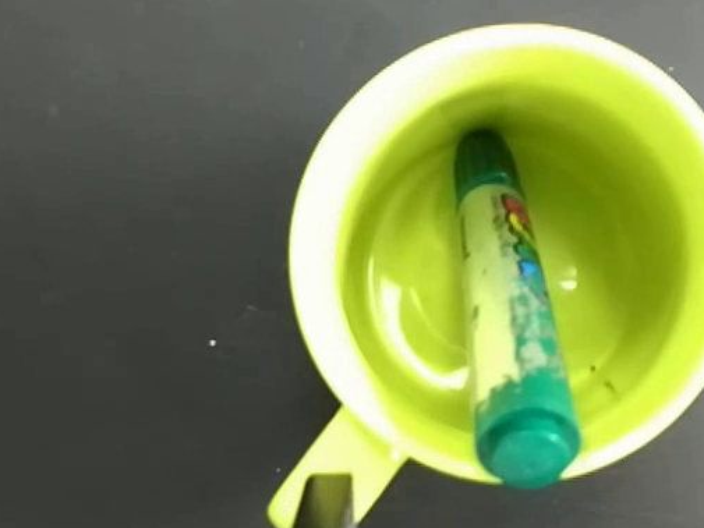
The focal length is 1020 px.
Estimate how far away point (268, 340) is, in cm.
28.9
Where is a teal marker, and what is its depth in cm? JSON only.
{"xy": [512, 307], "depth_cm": 20.2}
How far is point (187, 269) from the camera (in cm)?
28.8
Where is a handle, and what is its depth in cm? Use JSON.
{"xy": [342, 446], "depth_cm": 20.6}
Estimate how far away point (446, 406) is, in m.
0.264
